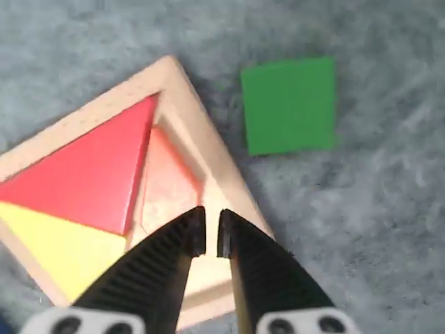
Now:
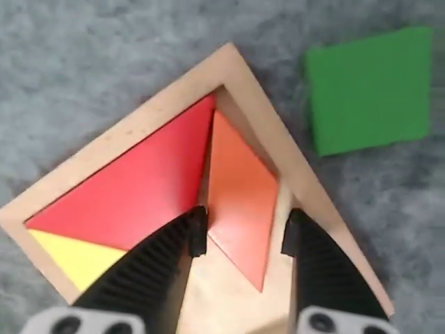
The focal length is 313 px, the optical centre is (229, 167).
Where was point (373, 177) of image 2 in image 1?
[292, 175]
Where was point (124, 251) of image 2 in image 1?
[78, 224]
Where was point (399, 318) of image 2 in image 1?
hidden
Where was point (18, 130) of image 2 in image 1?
out of view
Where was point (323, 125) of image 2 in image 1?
[251, 130]
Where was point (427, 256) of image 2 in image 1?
[333, 243]
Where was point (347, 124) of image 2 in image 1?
[270, 131]
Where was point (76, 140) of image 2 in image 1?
[40, 124]
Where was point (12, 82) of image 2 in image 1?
out of view
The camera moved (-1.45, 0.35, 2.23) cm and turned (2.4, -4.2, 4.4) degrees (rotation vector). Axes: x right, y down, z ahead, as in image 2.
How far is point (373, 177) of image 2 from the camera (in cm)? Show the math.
Match in image 1: (292, 175)
Lens distortion: small
Without the rotation = (292, 175) rotated by (-2.4, 4.2, -4.4) degrees = (317, 183)
Shift in x = 317 - 373 = -56 px
Pixels from centre = 317 - 229 = 88 px
Depth = (focal length * move right - pixels from centre * move ahead) / shift = (313 * (-1.45) - 88 * 2.23) / (-56) = (-453.85 - 196.24) / (-56) = -650.09 / (-56) = 11.6 cm
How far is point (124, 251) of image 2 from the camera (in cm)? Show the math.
Match in image 1: (78, 224)
Lens distortion: small
Without the rotation = (78, 224) rotated by (-2.4, 4.2, -4.4) degrees = (109, 246)
Shift in x = 109 - 124 = -15 px
Pixels from centre = 109 - 229 = -120 px
Depth = (focal length * move right - pixels from centre * move ahead) / shift = (313 * (-1.45) - (-120) * 2.23) / (-15) = (-453.85 - (-267.6)) / (-15) = -186.25 / (-15) = 12.4 cm
